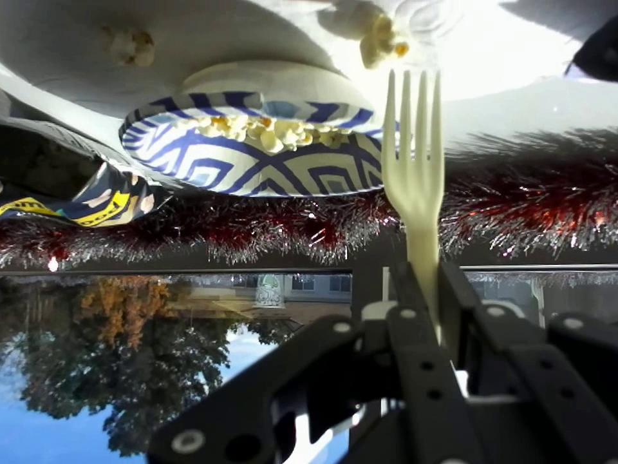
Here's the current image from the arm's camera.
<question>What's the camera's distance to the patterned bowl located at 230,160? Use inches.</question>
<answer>about 11.4 in</answer>
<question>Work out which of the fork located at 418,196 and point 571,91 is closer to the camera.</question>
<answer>the fork located at 418,196</answer>
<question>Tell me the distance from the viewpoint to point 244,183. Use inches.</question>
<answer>about 11.9 in</answer>
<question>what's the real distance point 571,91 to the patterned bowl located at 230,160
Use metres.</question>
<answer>about 0.192 m</answer>
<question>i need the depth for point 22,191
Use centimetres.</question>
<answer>about 26.6 cm</answer>
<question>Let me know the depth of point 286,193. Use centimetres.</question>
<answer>about 31.1 cm</answer>
